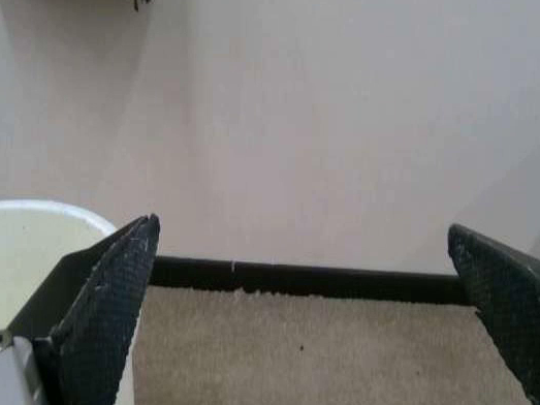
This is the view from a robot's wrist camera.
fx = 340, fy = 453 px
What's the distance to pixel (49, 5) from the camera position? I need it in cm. 48.9 centimeters from the camera.
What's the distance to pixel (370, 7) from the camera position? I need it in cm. 49.8 centimeters from the camera.
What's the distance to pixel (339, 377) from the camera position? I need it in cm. 53.5 centimeters from the camera.
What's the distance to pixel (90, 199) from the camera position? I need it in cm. 59.6 centimeters from the camera.
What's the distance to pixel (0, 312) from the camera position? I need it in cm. 31.1 centimeters from the camera.
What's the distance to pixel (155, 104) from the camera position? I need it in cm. 54.1 centimeters from the camera.
